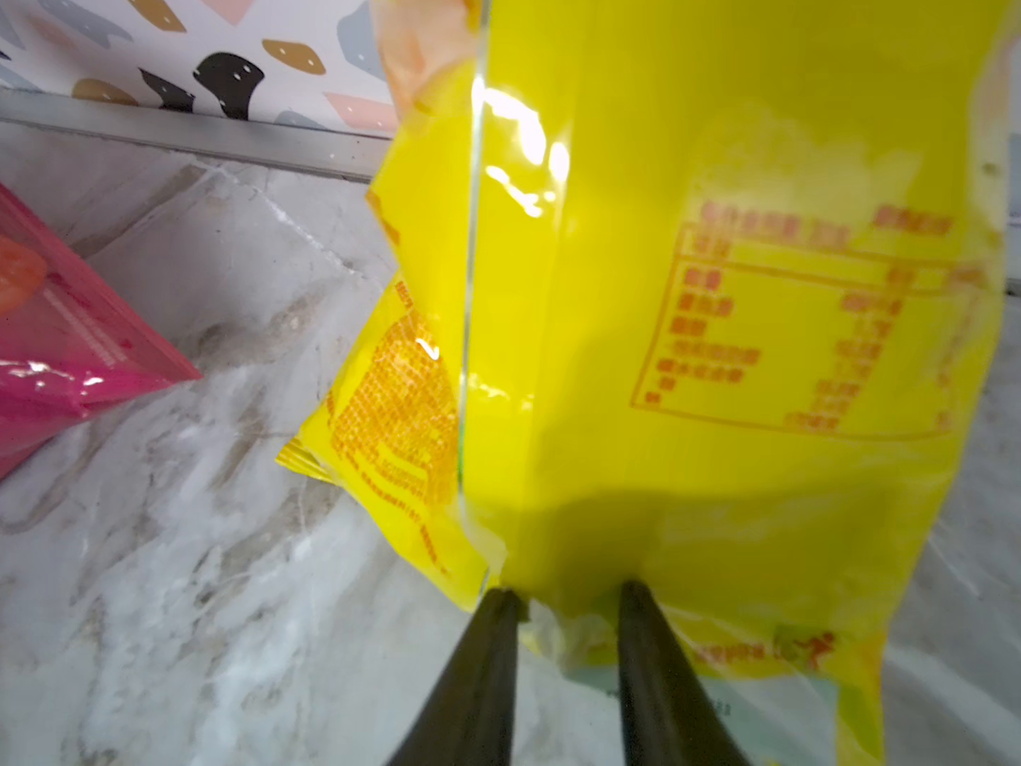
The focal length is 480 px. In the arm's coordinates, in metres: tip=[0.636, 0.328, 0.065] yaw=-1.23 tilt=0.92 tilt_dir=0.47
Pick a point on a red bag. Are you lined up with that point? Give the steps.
Red bag: pixel (22, 347)
Where the gripper would land if lowered straight down: (593, 602)
Error right in the picture ~ -0.154 m
Error up in the picture ~ 0.059 m
Picture right, in the arm's axes = (cos(yaw), sin(yaw)) = (cos(-1.23), sin(-1.23)) = (0.334, -0.942)
Picture up, in the arm's axes = (-sin(yaw), cos(yaw)) = (0.942, 0.334)
Move = error right * picture right + error up * picture up = -0.154 * (0.334, -0.942) + 0.059 * (0.942, 0.334) = (0.004, 0.165) m
Goal = tip + move = (0.636, 0.328) + (0.004, 0.165) = (0.640, 0.493) m
Distance to move = sqrt(0.004**2 + 0.165**2) = 0.165 m
Lined up (within 0.02 m)? 0.165 >= 0.02, so no
